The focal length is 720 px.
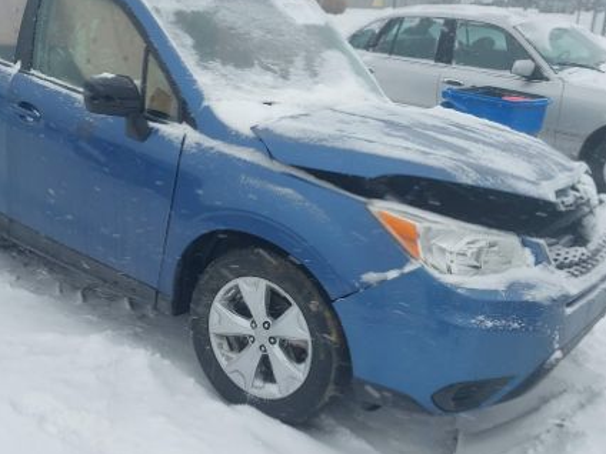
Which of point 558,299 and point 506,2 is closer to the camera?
point 558,299

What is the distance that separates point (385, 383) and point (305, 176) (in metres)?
0.85

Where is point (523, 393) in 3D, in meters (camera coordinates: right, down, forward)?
(0.85, 0.64, 2.90)

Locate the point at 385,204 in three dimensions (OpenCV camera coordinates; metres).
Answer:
(0.31, -0.08, 2.76)

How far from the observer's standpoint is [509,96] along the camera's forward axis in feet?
19.5

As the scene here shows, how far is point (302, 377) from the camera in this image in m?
2.97

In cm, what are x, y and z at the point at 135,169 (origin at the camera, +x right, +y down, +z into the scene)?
(-77, -26, 325)

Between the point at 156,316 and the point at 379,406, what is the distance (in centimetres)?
151

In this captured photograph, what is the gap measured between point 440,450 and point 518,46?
5067mm

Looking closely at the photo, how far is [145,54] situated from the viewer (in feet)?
11.0

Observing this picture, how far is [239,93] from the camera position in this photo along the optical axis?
333 cm

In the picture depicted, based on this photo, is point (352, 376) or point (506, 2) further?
point (506, 2)

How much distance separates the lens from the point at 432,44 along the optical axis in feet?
25.0

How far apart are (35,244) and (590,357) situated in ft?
9.89

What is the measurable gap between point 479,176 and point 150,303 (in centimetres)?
158

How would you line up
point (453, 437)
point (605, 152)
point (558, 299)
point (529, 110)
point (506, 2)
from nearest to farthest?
point (558, 299) → point (453, 437) → point (529, 110) → point (605, 152) → point (506, 2)

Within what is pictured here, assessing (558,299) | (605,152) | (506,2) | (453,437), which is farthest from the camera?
(506,2)

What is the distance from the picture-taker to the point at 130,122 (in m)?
3.23

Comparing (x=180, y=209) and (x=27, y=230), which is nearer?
(x=180, y=209)

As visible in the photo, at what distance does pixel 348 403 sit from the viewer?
3478 mm

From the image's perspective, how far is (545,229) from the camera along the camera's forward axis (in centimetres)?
295

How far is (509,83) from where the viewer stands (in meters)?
7.11

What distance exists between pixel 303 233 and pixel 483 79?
4985 mm
